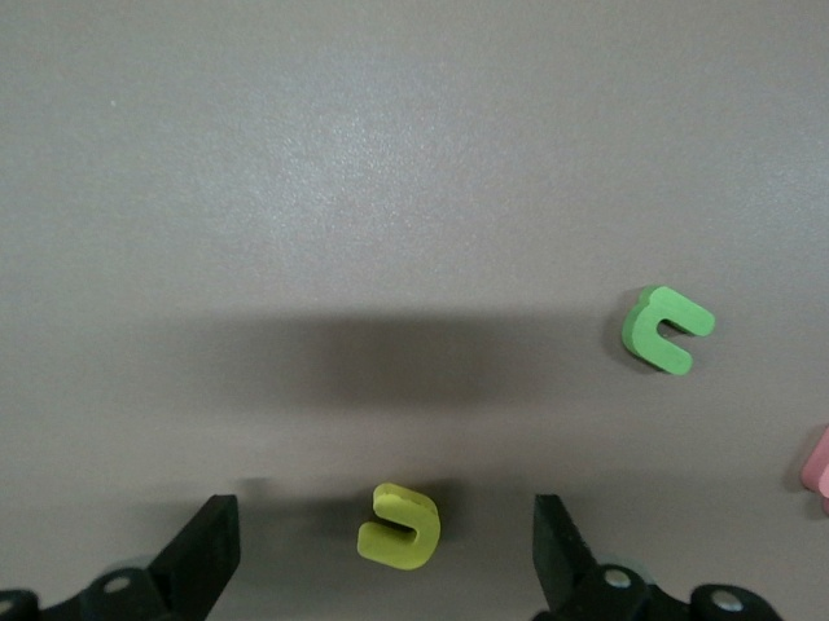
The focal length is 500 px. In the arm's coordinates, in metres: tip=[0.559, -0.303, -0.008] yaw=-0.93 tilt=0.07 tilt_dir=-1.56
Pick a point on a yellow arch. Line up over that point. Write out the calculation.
Yellow arch: pixel (398, 525)
Spot straight below the gripper: (387, 505)
Error right in the image ≈ 0.003 m
Error up in the image ≈ -0.008 m
Image right, in the arm's axes = (cos(yaw), sin(yaw)) = (cos(-0.93), sin(-0.93)) = (0.598, -0.802)
Image up, in the arm's axes = (-sin(yaw), cos(yaw)) = (0.802, 0.598)
Move = error right * image right + error up * image up = 0.003 * (0.598, -0.802) + (-0.008) * (0.802, 0.598) = (-0.005, -0.007) m
New position = tip + move = (0.559, -0.303) + (-0.005, -0.007) = (0.554, -0.310) m
Length of the move = sqrt((-0.005)^2 + (-0.007)^2) = 0.009 m
Lined up before the move (within 0.02 m)? 0.009 < 0.02, so yes
